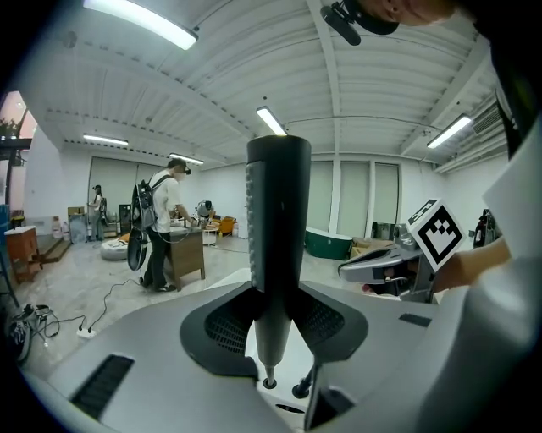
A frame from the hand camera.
please estimate depth for the spot at pixel [235, 150]
In feet, please. Tell me briefly.
Answer:
About 12.5 ft from the camera.
Of the two, the spot at pixel [339, 117] and the spot at pixel [231, 202], which one is farther back? Answer in a sentence.
Answer:
The spot at pixel [231, 202] is the farther one.
Is the gap between the camera and the spot at pixel [226, 216] smaller than 20 ft? Answer yes or no.
Answer:
yes
